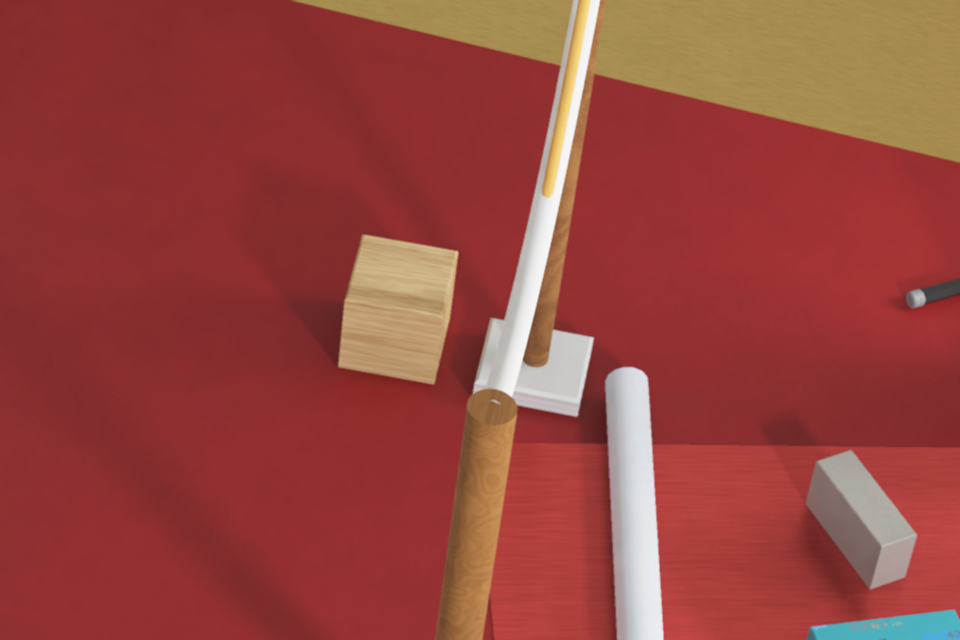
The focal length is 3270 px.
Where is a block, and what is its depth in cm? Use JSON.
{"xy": [861, 519], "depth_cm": 180.8}
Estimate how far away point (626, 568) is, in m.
1.784
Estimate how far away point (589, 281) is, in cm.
197.7
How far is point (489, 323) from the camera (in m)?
1.923
